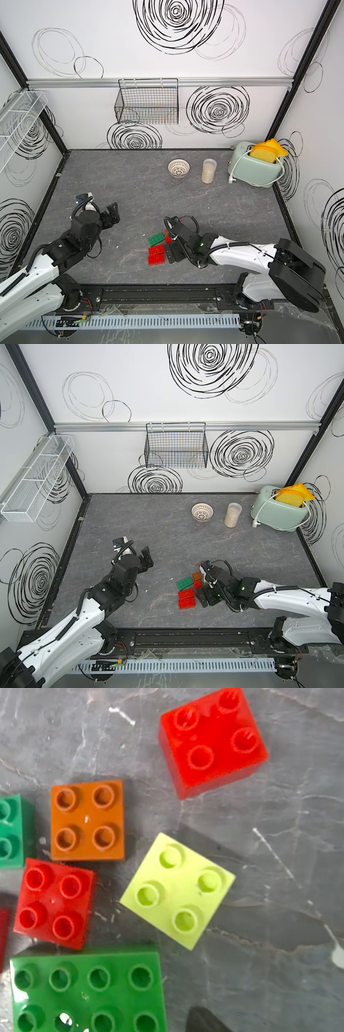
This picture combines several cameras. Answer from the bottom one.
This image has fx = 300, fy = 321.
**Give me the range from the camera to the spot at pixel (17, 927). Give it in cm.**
12.0 cm

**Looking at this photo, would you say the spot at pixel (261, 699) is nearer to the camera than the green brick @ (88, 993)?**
no

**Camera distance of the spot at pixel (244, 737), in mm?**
133 mm

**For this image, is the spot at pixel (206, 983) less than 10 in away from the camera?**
yes

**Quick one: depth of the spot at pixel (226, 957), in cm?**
14.7 cm

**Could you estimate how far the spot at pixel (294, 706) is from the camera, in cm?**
15.7 cm

